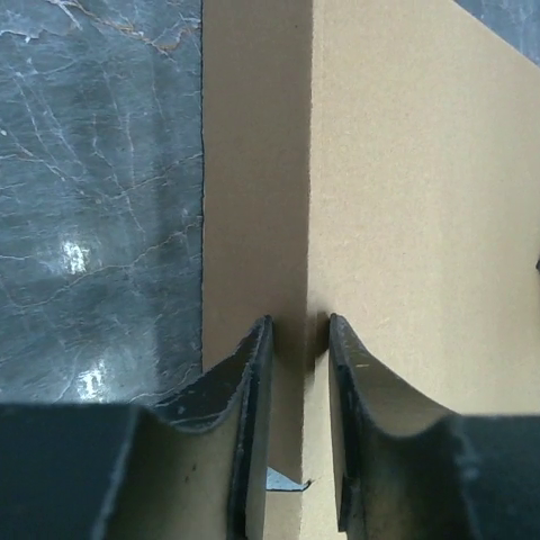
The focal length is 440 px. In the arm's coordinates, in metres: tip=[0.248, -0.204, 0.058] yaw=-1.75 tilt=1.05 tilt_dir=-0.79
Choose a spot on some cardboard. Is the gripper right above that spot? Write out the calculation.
Cardboard: pixel (385, 143)
Where the gripper would land: (217, 308)
Error right in the image: about 0.036 m
Error up in the image: about 0.064 m
Image right, in the arm's axes = (cos(yaw), sin(yaw)) = (cos(-1.75), sin(-1.75)) = (-0.178, -0.984)
Image up, in the arm's axes = (-sin(yaw), cos(yaw)) = (0.984, -0.178)
Move = error right * image right + error up * image up = 0.036 * (-0.178, -0.984) + 0.064 * (0.984, -0.178) = (0.057, -0.047) m
Target = tip + move = (0.248, -0.204) + (0.057, -0.047) = (0.305, -0.251) m
Length of the move = sqrt(0.057^2 + (-0.047)^2) = 0.074 m
Lined up (within 0.02 m)? 0.074 >= 0.02, so no
